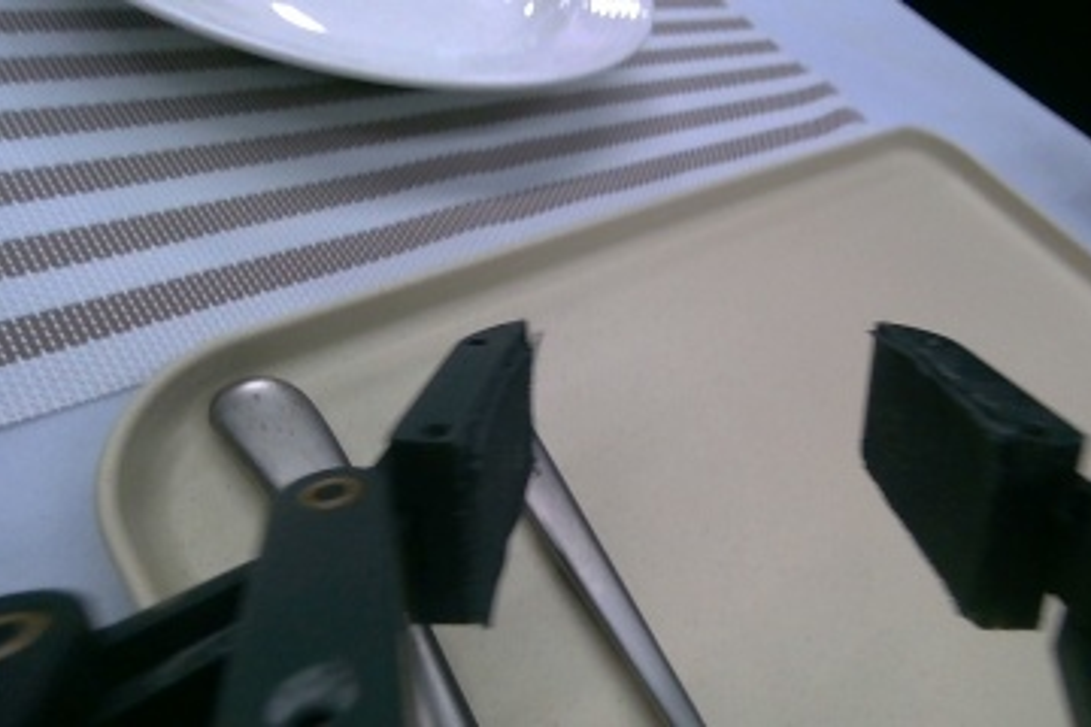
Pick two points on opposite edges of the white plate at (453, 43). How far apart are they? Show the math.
Real size ≈ 13.0 cm
Opposite edges: (228, 43), (640, 43)
Apparent size = 640 − 228 = 412 px
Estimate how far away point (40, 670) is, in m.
0.051
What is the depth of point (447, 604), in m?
0.075
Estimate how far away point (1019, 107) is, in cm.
47.0
